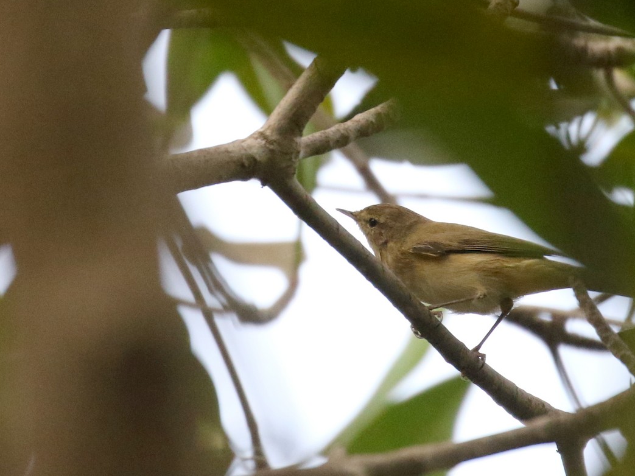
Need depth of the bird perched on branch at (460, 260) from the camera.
Approx. 18.6 inches
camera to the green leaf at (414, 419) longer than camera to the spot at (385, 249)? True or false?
False
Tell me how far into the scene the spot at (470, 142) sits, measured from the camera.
Approx. 8.3 inches
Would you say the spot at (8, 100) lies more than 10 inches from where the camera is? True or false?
False
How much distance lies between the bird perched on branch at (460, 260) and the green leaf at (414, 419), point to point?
Approx. 3.4 inches
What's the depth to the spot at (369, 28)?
Approx. 8.0 inches
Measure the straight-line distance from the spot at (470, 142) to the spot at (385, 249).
Approx. 11.6 inches
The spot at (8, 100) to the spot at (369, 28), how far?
Approx. 2.5 inches
